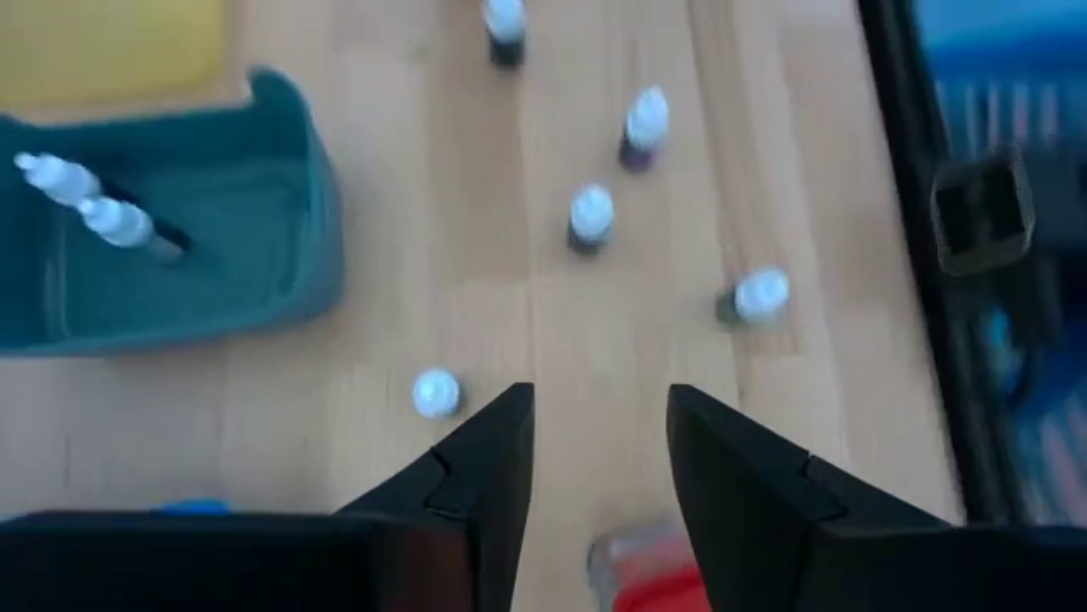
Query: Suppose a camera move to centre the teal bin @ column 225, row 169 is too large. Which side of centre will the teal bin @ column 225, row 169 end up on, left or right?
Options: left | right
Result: right
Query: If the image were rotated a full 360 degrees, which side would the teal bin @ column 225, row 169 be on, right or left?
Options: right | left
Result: left
